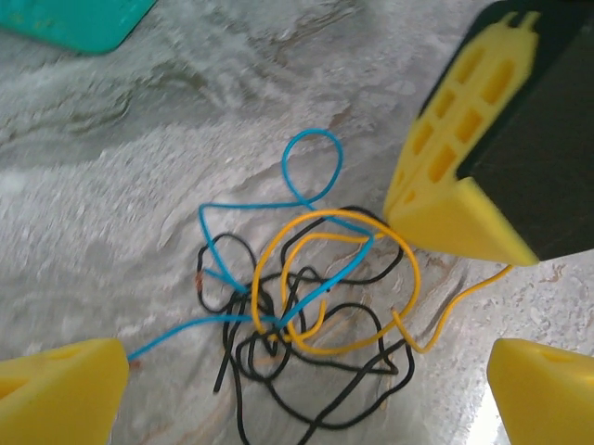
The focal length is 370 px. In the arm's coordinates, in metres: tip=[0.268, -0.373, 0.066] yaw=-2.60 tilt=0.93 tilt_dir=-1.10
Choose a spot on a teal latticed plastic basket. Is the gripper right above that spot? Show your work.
Teal latticed plastic basket: pixel (91, 27)
Going straight down, the gripper lands at: (296, 376)
Error right in the picture ~ -0.102 m
Error up in the picture ~ 0.152 m
Picture right, in the arm's axes = (cos(yaw), sin(yaw)) = (cos(-2.60), sin(-2.60)) = (-0.857, -0.516)
Picture up, in the arm's axes = (-sin(yaw), cos(yaw)) = (0.516, -0.857)
Move = error right * picture right + error up * picture up = -0.102 * (-0.857, -0.516) + 0.152 * (0.516, -0.857) = (0.166, -0.078) m
Goal = tip + move = (0.268, -0.373) + (0.166, -0.078) = (0.434, -0.451) m
Length of the move = sqrt(0.166**2 + (-0.078)**2) = 0.183 m
Lined up (within 0.02 m)? 0.183 >= 0.02, so no
